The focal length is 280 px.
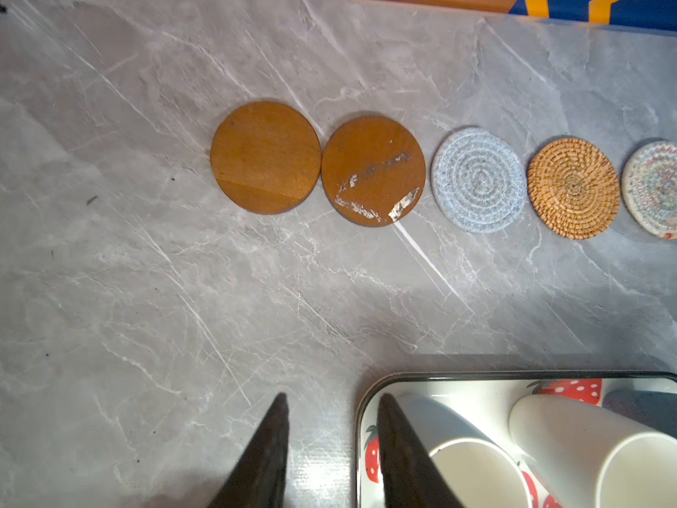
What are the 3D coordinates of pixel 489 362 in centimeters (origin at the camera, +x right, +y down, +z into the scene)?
(15.4, 10.3, 29.4)

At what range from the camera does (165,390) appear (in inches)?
10.47

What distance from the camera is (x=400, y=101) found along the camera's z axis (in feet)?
1.029

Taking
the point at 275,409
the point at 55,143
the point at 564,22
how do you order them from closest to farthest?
1. the point at 275,409
2. the point at 55,143
3. the point at 564,22

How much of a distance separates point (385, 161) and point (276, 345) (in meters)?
0.204

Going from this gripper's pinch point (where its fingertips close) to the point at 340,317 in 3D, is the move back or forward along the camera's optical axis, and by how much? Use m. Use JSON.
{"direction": "forward", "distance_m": 0.191}

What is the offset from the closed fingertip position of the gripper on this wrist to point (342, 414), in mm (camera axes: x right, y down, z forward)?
(6, 95, 182)

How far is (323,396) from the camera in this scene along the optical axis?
0.277m

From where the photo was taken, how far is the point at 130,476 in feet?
0.842

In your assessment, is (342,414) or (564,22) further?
(564,22)

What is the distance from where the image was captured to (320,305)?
0.285 metres

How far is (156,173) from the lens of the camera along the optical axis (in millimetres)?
283

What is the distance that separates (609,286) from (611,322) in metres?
0.036

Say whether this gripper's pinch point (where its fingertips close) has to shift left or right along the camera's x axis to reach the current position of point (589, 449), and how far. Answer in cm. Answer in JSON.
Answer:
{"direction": "right", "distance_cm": 17.2}

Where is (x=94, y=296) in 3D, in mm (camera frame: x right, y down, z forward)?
(-232, 38, 268)

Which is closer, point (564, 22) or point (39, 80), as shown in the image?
point (39, 80)

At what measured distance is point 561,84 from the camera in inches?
13.15

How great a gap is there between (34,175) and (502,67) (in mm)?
509

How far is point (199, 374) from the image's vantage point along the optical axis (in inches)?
10.62

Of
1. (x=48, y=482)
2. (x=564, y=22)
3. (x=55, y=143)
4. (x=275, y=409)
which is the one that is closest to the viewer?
(x=275, y=409)

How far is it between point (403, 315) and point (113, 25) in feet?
1.366

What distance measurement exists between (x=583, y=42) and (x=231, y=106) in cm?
42.0

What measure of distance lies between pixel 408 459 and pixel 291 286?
227 mm

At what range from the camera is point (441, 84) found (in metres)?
0.320

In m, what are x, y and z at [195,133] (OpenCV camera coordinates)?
(-0.148, -0.116, 0.290)

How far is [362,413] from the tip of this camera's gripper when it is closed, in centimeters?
18.9

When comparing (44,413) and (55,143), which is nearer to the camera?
(44,413)
